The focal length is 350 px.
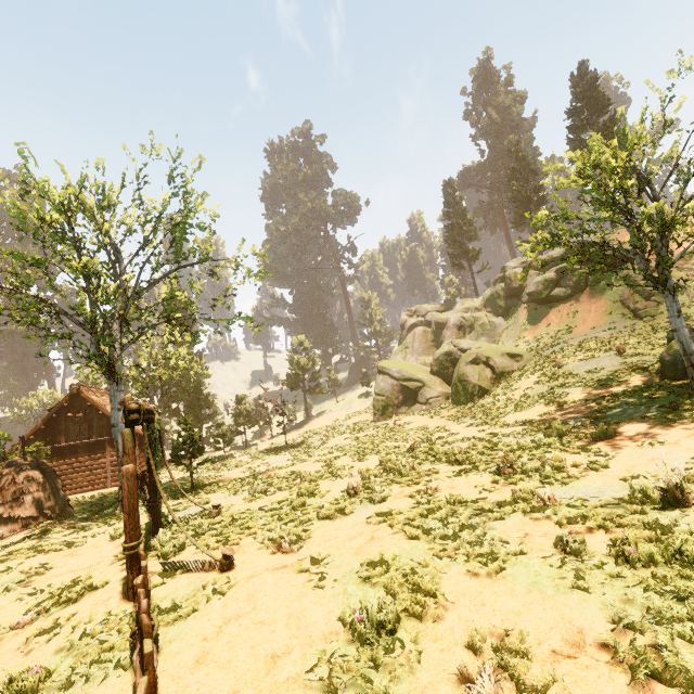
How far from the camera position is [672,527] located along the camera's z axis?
555cm

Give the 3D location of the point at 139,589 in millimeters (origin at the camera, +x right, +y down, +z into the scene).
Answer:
(-2854, 3331, 4770)

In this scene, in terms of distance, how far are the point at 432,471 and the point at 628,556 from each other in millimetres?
6498

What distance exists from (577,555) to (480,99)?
7342cm

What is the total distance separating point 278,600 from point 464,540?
3425 mm

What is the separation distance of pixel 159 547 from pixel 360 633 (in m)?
5.89

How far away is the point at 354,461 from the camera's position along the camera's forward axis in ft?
51.8

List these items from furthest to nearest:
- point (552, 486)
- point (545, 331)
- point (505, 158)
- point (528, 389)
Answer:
point (505, 158) > point (545, 331) > point (528, 389) > point (552, 486)

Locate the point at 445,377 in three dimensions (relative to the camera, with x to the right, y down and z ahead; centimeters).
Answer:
(814, 256, 2878)

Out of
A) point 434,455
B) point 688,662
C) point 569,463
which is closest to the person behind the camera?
point 688,662

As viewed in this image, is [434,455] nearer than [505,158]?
Yes

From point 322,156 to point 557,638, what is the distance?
8905cm

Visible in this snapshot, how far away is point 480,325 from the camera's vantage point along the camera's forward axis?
116 feet

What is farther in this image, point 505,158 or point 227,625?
point 505,158

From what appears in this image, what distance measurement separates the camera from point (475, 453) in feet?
37.5

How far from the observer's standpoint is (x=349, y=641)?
15.6 ft

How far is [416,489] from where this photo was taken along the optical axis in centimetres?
962

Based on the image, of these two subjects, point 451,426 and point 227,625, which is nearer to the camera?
point 227,625

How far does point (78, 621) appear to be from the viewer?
6137 millimetres

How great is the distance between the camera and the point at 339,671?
171 inches

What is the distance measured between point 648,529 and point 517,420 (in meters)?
10.1

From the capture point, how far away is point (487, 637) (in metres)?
4.32

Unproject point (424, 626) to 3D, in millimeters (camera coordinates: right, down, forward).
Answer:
(1062, 3825, 4754)
